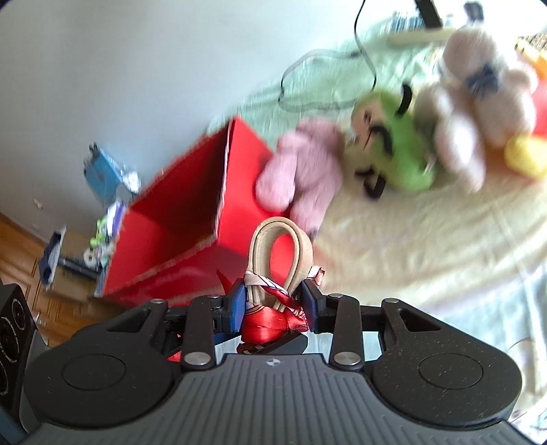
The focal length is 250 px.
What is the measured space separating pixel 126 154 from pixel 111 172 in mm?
93

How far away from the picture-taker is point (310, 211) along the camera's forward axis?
0.298m

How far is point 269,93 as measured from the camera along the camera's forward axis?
1.956 feet

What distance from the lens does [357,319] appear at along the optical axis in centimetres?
7.5

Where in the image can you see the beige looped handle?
(282, 253)

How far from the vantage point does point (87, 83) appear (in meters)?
0.584

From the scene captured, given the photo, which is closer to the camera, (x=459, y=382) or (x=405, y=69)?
(x=459, y=382)

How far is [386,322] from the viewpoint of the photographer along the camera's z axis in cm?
7.5

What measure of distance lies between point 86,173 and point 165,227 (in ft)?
2.541

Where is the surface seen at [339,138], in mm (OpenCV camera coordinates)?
(88, -113, 328)

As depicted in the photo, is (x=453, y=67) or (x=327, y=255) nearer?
(x=453, y=67)

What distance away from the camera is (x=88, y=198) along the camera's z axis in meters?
1.117

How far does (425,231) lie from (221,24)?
0.631 m

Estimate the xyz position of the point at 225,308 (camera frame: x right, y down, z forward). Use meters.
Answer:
(-0.020, 0.034, 0.095)

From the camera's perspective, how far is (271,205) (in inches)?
11.32

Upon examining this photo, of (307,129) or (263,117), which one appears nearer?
(307,129)

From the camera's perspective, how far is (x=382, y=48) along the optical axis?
1.325 ft

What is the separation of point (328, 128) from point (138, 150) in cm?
81.1
